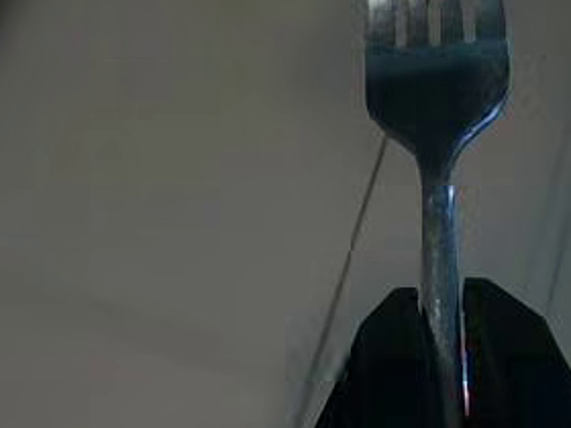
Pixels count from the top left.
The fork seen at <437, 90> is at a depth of 125 mm.
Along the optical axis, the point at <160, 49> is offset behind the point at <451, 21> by 755 mm.
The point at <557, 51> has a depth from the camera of 762 mm.
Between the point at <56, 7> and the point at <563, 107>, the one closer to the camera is the point at <563, 107>.
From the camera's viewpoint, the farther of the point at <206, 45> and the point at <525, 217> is the point at <206, 45>.
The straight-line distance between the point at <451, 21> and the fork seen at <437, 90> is 14 mm.
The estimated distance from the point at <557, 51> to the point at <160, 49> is 409 mm.
